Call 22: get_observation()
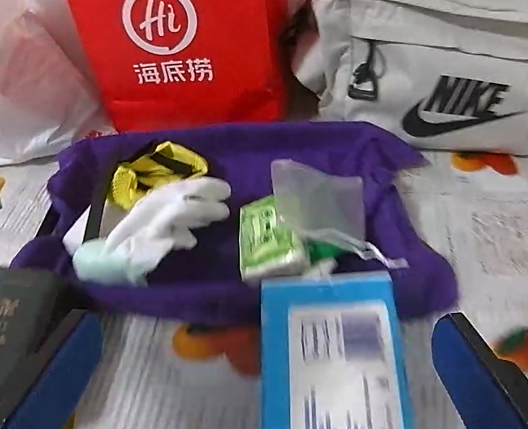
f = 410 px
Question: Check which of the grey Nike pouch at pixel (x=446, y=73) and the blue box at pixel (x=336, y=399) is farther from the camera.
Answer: the grey Nike pouch

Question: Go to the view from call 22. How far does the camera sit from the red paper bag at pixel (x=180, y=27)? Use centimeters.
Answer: 38 centimeters

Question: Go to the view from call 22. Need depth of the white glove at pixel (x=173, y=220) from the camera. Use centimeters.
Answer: 32 centimeters

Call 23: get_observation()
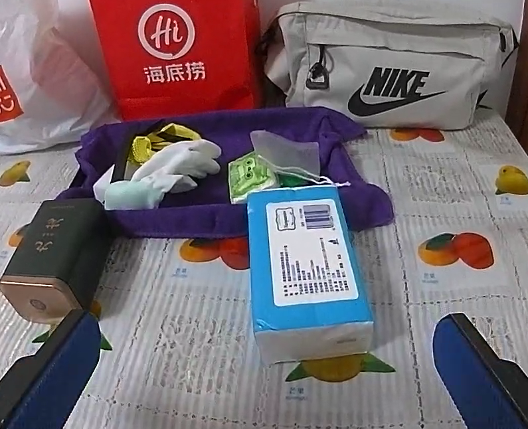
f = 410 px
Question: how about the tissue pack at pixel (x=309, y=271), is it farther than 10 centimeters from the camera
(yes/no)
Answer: yes

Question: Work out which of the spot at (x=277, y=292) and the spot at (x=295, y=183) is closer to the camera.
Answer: the spot at (x=277, y=292)

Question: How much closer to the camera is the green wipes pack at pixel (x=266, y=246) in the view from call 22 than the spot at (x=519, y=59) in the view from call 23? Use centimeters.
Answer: 29 centimeters

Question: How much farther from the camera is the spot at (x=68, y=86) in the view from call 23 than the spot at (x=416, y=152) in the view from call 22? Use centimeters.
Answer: 14 centimeters

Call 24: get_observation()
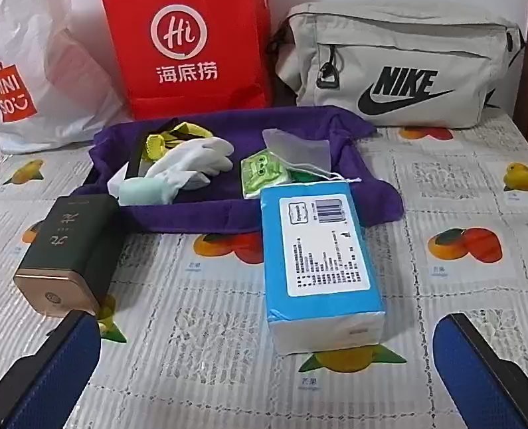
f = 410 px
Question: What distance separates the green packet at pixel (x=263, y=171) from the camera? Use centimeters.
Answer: 46 centimeters

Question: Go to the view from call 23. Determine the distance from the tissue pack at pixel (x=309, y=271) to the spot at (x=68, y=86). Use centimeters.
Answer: 47 centimeters

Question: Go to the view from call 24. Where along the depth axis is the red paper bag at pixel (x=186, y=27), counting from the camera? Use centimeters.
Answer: 53 centimeters

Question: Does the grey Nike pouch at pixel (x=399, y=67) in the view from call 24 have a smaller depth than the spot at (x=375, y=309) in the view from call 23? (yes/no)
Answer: no

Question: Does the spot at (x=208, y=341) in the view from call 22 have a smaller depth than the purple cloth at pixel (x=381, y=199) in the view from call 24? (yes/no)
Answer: yes

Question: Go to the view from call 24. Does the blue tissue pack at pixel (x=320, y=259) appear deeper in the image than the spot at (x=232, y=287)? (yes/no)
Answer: no

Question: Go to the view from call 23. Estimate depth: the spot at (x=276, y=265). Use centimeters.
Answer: 32 centimeters

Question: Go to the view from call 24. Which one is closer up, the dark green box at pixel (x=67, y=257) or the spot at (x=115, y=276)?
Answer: the dark green box at pixel (x=67, y=257)

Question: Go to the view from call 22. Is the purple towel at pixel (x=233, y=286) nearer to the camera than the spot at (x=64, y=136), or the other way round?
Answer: the purple towel at pixel (x=233, y=286)

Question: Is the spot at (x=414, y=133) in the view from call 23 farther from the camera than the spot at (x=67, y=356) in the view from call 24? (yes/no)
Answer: yes

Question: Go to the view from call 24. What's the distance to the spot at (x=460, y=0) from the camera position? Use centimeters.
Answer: 57 centimeters

